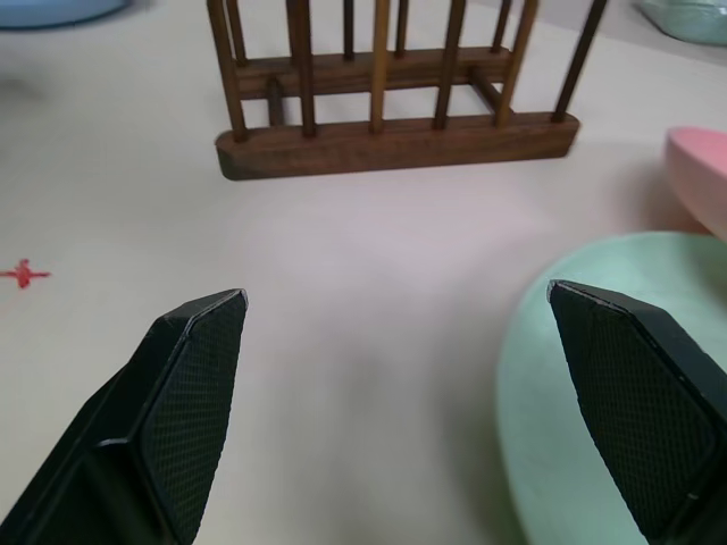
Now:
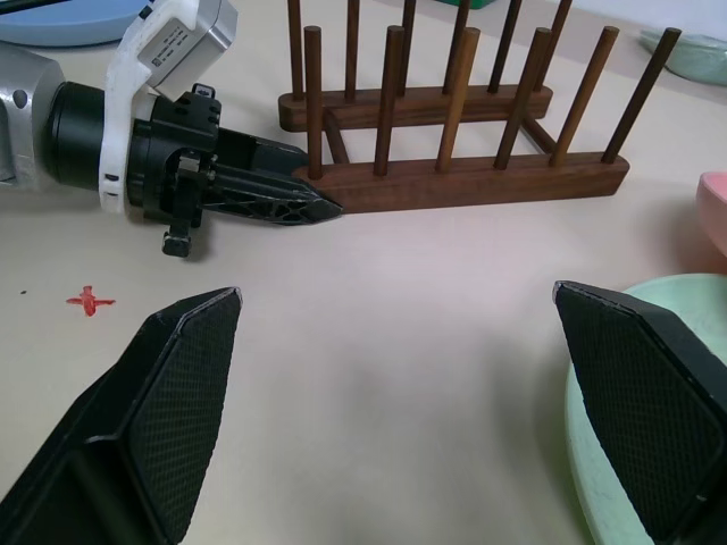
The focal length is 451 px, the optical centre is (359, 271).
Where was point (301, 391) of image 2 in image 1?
hidden
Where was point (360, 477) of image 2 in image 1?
[267, 446]
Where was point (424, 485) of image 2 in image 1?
[333, 455]
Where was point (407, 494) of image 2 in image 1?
[313, 464]
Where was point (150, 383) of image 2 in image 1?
on the gripper
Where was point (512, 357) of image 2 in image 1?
[446, 324]
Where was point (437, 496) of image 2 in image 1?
[345, 466]
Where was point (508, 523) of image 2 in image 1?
[417, 494]
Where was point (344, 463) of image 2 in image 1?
[252, 433]
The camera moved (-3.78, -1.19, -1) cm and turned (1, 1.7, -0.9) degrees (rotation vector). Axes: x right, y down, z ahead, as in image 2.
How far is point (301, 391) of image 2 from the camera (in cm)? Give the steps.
Same point in image 1: hidden, so can't triangulate
Depth ≈ 18.5 cm
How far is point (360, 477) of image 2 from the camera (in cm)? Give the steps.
Same point in image 1: (267, 446)
Lens distortion: small
Without the rotation = (267, 446) rotated by (-1, -1.7, 0.9) degrees = (249, 455)
Shift in x = 249 − 360 = -111 px
Pixels from centre = 249 − 359 = -110 px
Depth = (focal length × move right − pixels from centre × move ahead) / shift = (451 × (-3.78) − (-110) × (-1)) / (-111) = (-1704.78 − 110) / (-111) = -1814.78 / (-111) = 16.3 cm
